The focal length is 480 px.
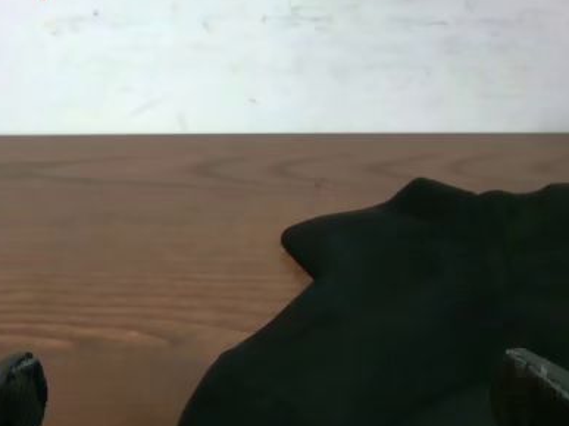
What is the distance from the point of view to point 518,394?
8.9 centimetres

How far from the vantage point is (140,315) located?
0.337 m

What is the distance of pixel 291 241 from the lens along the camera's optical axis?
409mm

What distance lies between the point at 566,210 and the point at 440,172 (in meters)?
0.133

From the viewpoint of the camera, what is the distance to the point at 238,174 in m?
0.522

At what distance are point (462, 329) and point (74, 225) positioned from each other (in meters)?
0.336

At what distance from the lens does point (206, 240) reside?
1.374 feet

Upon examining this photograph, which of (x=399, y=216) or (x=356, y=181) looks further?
(x=356, y=181)

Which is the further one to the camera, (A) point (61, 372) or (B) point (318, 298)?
(B) point (318, 298)

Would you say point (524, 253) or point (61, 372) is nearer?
point (61, 372)

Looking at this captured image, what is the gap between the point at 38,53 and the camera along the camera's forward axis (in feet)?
1.772

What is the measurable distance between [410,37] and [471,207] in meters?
0.235

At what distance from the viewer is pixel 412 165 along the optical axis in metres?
0.554

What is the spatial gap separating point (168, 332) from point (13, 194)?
0.854ft

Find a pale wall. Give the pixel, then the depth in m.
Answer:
(268, 31), 0.550 m

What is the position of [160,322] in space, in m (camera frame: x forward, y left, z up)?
(0.333, 0.087, -0.077)

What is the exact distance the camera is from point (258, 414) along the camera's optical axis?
0.272m

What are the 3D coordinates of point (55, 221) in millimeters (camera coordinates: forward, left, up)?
(434, 212, -8)

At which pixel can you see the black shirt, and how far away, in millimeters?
(488, 312), 353 millimeters
